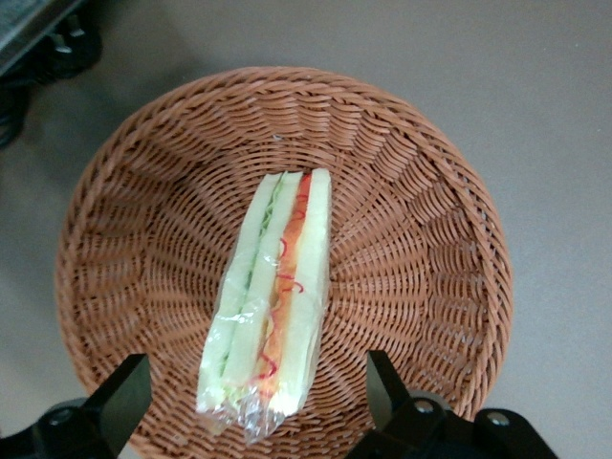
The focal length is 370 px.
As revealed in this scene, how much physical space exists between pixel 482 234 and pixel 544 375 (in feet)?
0.50

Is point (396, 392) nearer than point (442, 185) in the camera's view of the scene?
Yes

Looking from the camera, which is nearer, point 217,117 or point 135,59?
point 217,117

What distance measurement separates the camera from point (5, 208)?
0.29 m

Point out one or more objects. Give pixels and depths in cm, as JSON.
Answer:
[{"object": "sandwich", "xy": [270, 304], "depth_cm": 18.9}, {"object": "basket", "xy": [421, 259], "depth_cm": 26.4}]

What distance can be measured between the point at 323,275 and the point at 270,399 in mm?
70

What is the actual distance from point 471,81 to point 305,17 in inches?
4.89

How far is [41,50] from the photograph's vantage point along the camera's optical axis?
241 millimetres

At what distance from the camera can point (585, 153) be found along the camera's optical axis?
0.848ft

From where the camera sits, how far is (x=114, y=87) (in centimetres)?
27.4

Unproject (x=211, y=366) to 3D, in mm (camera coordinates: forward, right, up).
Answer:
(180, -47, -64)

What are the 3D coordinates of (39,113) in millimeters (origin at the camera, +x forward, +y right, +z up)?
(281, -205, 92)

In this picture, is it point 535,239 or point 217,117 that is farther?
point 535,239

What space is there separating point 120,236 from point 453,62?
263 mm

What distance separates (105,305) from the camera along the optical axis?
26.3 centimetres

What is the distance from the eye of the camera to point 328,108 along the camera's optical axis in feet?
0.74

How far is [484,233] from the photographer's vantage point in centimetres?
21.5

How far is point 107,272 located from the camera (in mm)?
261
